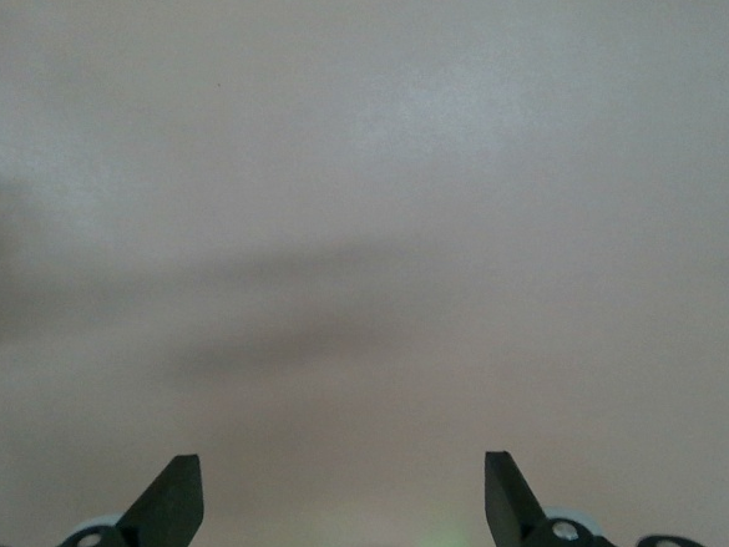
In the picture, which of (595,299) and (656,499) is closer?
(595,299)

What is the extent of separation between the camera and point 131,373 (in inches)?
25.29

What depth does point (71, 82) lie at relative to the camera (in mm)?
568

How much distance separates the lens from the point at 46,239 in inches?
24.09

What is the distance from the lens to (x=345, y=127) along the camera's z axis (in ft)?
1.862

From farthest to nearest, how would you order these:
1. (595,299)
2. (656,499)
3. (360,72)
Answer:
(656,499) > (595,299) > (360,72)

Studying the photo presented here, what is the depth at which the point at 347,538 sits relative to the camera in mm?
680

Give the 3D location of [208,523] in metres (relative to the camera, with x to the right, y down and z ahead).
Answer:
(-0.221, 0.356, 0.678)

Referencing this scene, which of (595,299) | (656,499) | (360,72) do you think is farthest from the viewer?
(656,499)

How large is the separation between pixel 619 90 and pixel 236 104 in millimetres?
440

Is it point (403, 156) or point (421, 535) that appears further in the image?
point (421, 535)

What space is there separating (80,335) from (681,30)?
2.658ft

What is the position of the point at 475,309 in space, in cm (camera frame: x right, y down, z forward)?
(14.1, 4.6, 60.8)

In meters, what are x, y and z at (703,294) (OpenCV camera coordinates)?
(0.425, 0.026, 0.589)

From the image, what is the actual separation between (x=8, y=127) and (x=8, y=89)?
0.044 meters

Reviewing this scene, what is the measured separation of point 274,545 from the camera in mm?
685

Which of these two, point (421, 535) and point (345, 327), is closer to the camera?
point (345, 327)

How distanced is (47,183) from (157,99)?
176mm

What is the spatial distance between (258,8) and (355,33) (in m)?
0.111

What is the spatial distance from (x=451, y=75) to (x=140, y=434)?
0.611 m

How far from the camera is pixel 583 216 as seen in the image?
0.576 m

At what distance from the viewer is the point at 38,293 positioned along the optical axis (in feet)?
2.049

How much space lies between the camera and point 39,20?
0.554 meters
